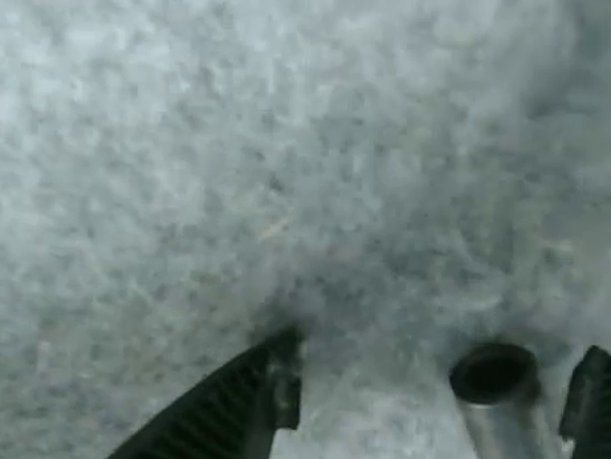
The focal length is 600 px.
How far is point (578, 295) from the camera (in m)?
0.128
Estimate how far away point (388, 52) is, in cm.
10.1
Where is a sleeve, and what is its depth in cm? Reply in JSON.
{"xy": [504, 430], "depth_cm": 11.9}
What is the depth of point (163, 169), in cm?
9.8
